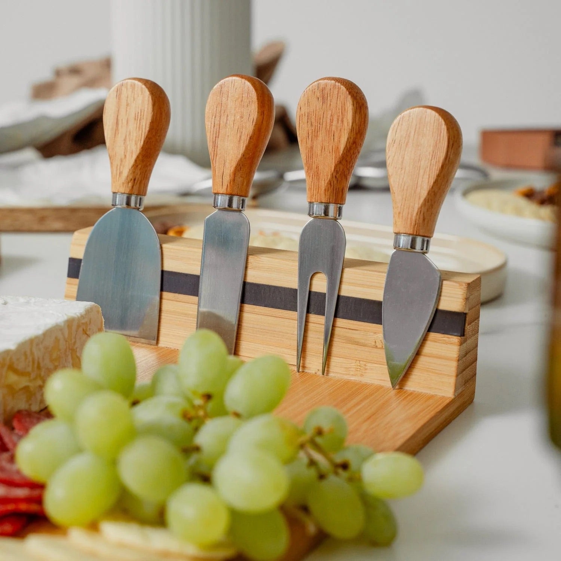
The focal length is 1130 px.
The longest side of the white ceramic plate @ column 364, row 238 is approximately 20.6 centimeters.
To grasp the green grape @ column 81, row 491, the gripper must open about 2.0 centimeters.
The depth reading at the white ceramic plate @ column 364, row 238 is 64.7 centimeters.
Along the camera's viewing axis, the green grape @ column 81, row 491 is 35.1 centimeters out.
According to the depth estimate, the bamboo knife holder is 48.4 centimeters from the camera.
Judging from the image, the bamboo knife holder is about 17.9 centimeters long.
